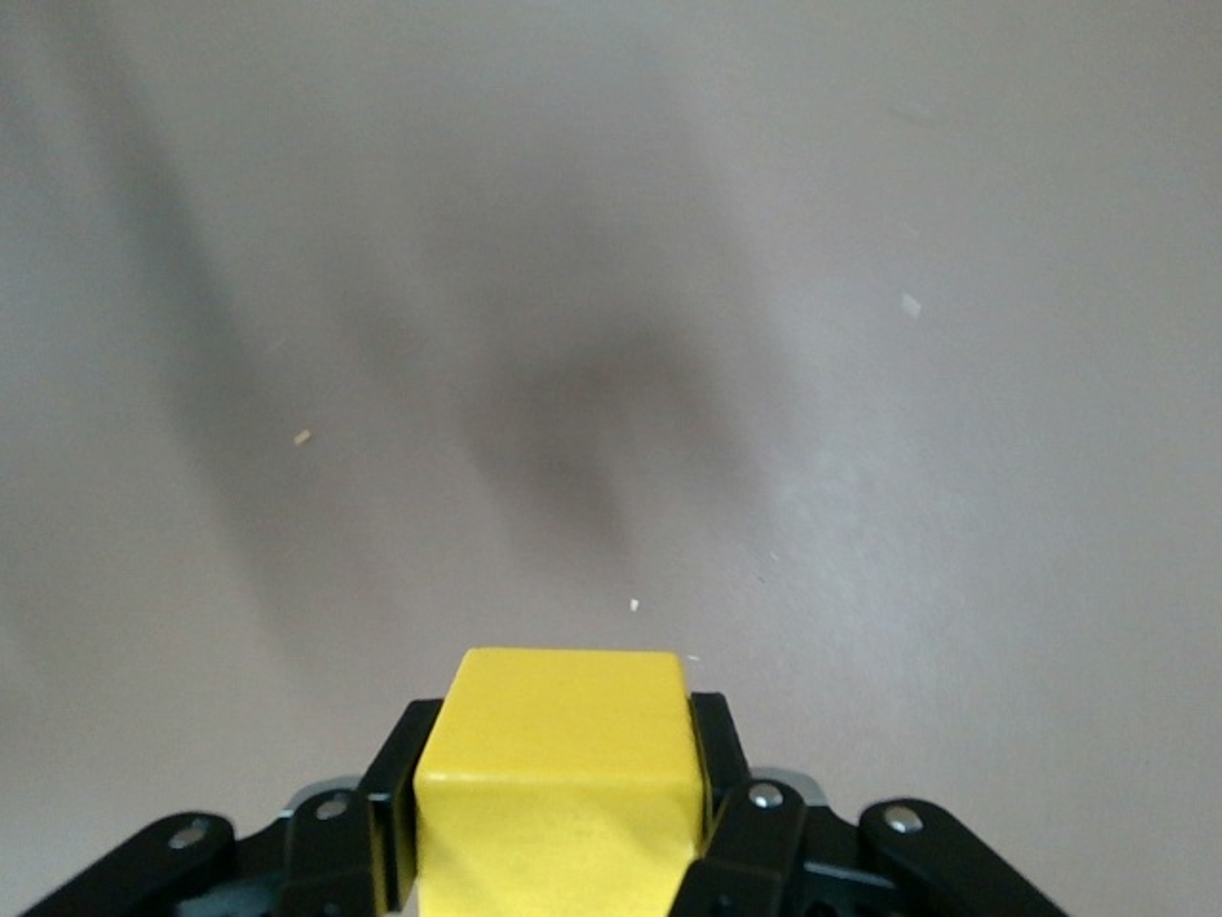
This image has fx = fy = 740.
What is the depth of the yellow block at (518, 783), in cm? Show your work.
Actual size ≈ 4.8 cm
Endpoints: (415, 783), (701, 783)
Size in the image = 701 - 415 = 286 px
Distance = focal length × actual size / size in the image = 740 × 4.8 / 286 = 12.4 cm
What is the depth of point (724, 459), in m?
0.310
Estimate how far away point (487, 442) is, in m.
0.325
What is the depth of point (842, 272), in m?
0.295
